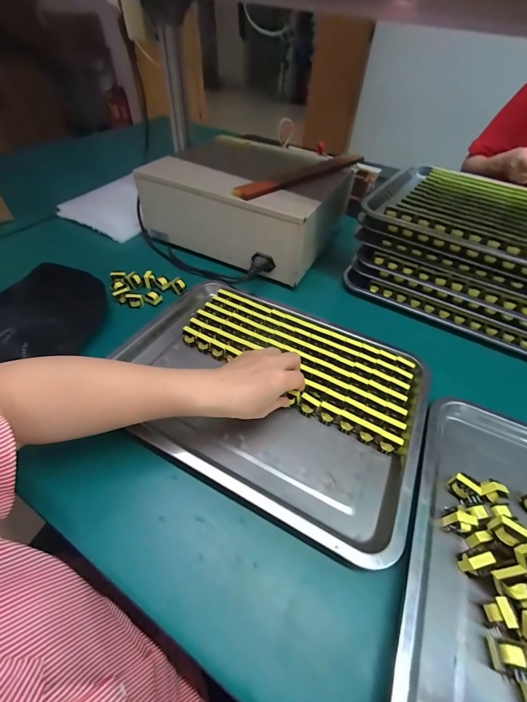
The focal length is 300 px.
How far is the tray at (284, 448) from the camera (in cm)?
39.8
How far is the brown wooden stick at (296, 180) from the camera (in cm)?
55.3
